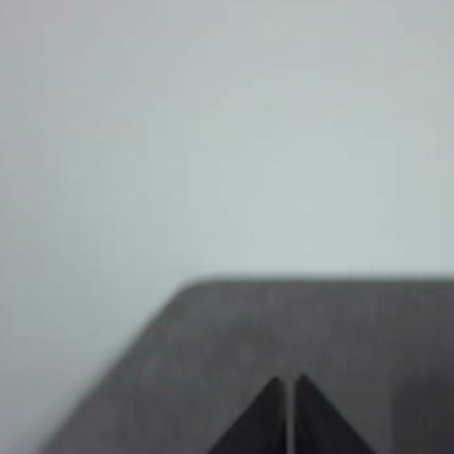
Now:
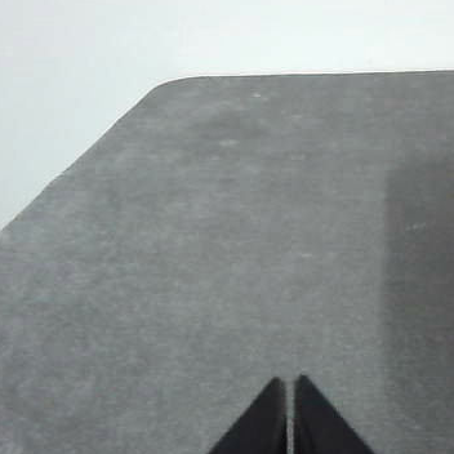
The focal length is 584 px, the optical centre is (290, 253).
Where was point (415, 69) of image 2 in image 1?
[415, 276]
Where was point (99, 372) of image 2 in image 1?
out of view
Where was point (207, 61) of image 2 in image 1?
[227, 265]
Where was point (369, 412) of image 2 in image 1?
out of view
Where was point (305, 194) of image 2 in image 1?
hidden
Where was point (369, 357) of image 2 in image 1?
out of view
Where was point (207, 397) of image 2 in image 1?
out of view
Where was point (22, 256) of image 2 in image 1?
out of view
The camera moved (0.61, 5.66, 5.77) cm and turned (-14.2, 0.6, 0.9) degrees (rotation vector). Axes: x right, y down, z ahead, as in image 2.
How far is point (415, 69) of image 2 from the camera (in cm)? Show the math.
Match in image 1: (415, 276)
Lens distortion: small
With the camera's turn undone = (415, 276) rotated by (14.2, -0.6, -0.9) degrees = (410, 128)
Parallax in y = 128 - 69 = 59 px
Pixels from centre = 128 - 253 = -125 px
Depth = (focal length * move down - pixels from centre * move ahead) / parallax = (584 * 5.66 - (-125) * 5.77) / 59 = (3305.44 - (-721.25)) / 59 = 4026.69 / 59 = 68.2 cm
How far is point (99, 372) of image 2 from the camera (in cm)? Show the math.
Match in image 1: out of view, so can't triangulate
Depth: about 29.6 cm
